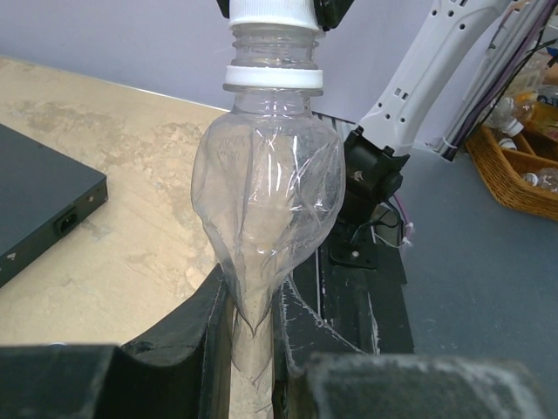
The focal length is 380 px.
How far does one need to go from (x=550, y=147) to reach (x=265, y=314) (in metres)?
0.958

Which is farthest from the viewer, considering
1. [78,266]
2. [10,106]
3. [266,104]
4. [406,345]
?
[10,106]

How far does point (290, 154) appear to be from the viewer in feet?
0.368

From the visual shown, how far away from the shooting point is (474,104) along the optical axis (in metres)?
0.739

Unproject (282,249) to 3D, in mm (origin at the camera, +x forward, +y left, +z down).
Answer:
(111, -1, 12)

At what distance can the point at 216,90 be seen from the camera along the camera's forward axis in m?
0.759

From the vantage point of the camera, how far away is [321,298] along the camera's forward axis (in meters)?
0.479

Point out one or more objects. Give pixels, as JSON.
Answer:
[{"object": "clear bottle", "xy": [269, 209]}]

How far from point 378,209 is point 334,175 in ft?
1.659

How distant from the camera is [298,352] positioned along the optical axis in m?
0.071

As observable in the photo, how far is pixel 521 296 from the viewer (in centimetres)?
56.8

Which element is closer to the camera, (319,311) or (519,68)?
(319,311)

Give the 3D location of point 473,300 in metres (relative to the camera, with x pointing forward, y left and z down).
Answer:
(0.537, -0.278, 0.130)

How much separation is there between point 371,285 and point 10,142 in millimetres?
502

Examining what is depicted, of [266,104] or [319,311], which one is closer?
[266,104]

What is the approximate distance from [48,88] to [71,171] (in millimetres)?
283

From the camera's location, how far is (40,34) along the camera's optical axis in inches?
27.56

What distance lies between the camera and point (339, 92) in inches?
30.35
